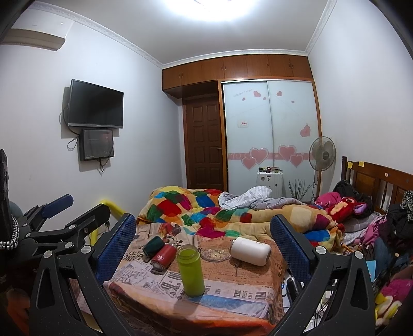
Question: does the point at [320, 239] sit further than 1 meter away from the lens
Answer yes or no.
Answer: no

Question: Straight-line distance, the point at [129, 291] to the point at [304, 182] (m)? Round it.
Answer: 2.5

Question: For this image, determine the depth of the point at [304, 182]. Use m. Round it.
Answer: 2.1

